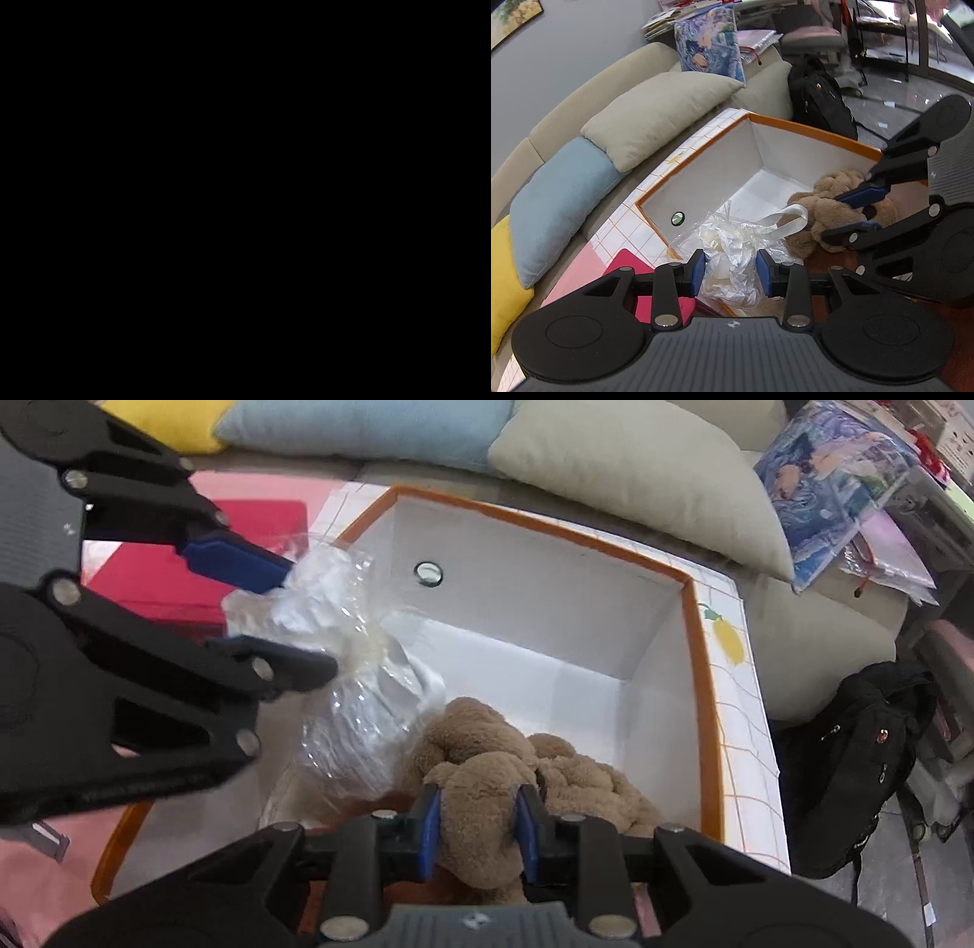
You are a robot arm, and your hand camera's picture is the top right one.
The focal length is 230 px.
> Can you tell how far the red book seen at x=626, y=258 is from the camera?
Its depth is about 20.8cm.
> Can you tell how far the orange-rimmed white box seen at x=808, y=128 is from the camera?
Its depth is about 26.1cm.
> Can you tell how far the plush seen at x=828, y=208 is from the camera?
Its depth is about 16.7cm.
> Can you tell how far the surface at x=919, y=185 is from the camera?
Its depth is about 17.6cm.
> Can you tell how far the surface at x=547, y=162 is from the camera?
Its depth is about 54.6cm.
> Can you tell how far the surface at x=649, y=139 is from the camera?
Its depth is about 50.8cm.
